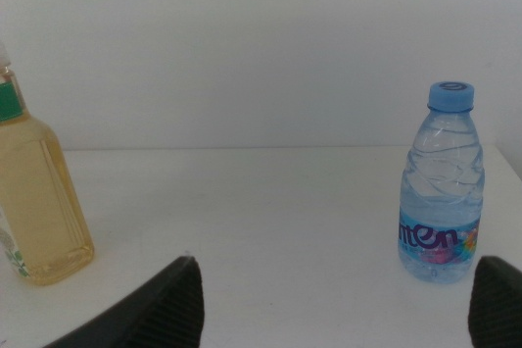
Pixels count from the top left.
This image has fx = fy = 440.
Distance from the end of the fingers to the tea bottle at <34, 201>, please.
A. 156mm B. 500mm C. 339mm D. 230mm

C

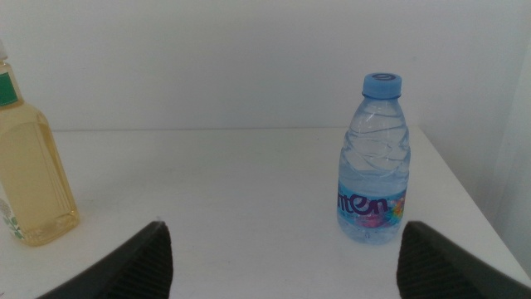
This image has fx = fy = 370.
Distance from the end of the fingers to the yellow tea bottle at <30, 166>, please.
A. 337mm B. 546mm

A

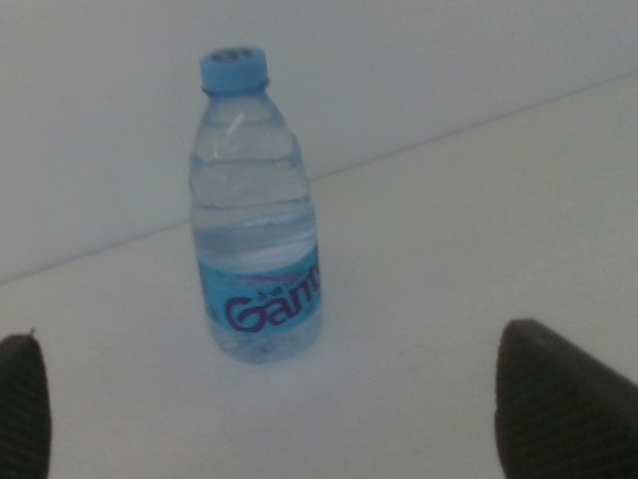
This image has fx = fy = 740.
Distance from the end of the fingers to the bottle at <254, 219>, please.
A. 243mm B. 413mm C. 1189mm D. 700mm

A

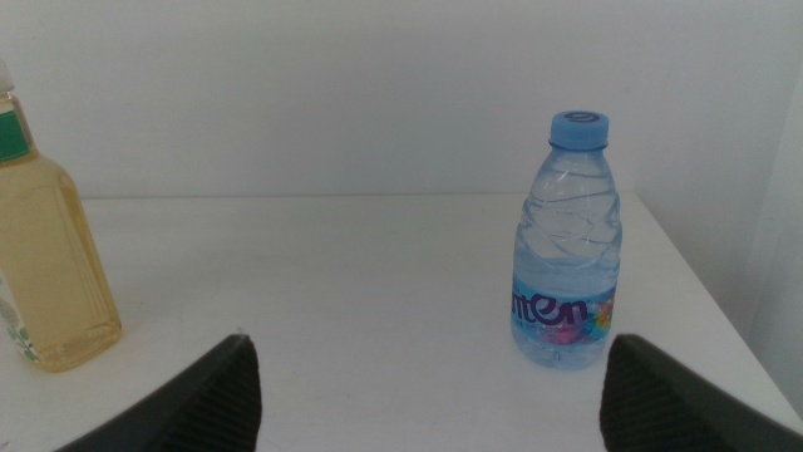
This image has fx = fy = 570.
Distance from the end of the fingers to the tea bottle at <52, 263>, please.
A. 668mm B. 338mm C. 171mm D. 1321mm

B

